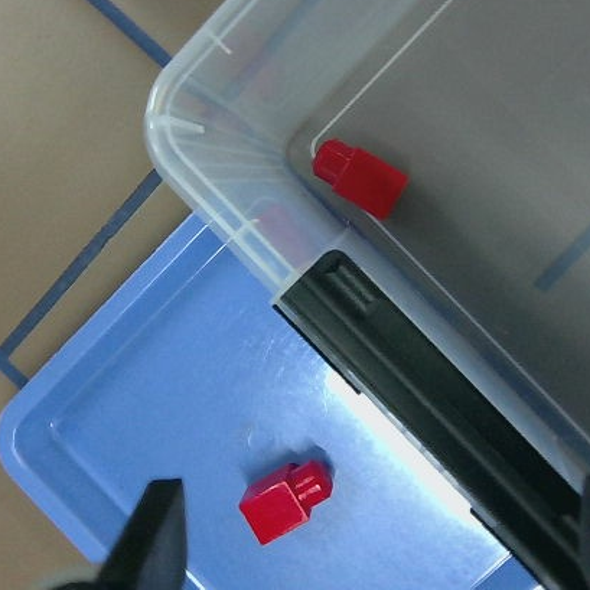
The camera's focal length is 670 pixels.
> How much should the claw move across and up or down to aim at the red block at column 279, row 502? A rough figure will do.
Left: 5 centimeters, then down: 14 centimeters
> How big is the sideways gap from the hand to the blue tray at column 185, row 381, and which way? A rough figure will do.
Left: 12 centimeters
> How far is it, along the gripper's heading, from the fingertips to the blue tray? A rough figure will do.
About 30 centimeters
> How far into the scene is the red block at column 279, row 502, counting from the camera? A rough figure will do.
About 43 centimeters
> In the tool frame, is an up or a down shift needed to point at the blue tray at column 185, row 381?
Down
